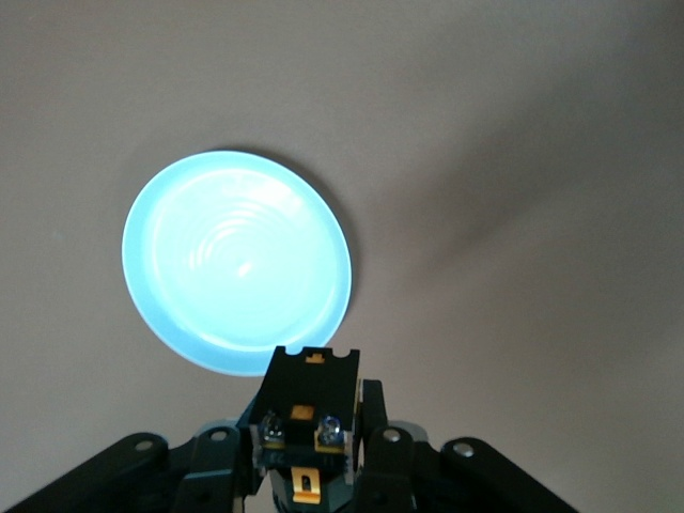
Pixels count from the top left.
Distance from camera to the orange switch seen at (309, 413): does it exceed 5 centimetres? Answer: Yes
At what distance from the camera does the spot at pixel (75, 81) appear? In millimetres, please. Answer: 310
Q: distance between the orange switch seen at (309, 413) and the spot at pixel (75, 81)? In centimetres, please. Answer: 32.8
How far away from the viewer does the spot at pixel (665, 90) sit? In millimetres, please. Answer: 274
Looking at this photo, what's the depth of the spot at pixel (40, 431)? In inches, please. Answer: 16.6
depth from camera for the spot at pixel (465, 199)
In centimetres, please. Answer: 30.9
